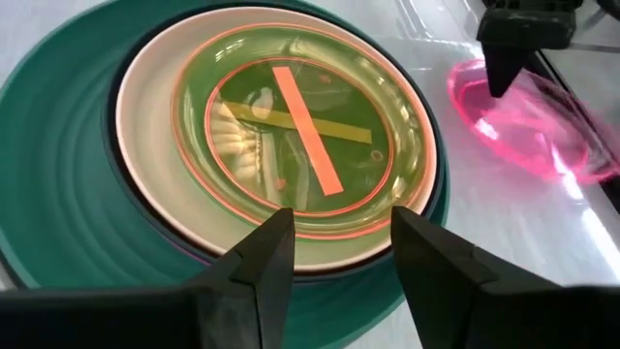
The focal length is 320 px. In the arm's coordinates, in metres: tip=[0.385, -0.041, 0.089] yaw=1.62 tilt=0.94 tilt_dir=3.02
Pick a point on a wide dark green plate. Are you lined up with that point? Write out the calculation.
Wide dark green plate: at (82, 241)
Going straight down, the gripper lands at: (309, 267)
Error right in the picture: about -0.107 m
Error up in the picture: about 0.010 m
Picture right, in the arm's axes = (cos(yaw), sin(yaw)) = (cos(1.62), sin(1.62)) = (-0.049, 0.999)
Picture up, in the arm's axes = (-sin(yaw), cos(yaw)) = (-0.999, -0.049)
Move = error right * picture right + error up * picture up = -0.107 * (-0.049, 0.999) + 0.010 * (-0.999, -0.049) = (-0.005, -0.107) m
New position = tip + move = (0.385, -0.041) + (-0.005, -0.107) = (0.380, -0.148) m
Length of the move = sqrt((-0.005)^2 + (-0.107)^2) = 0.107 m
Lined up (within 0.02 m)? 0.107 >= 0.02, so no
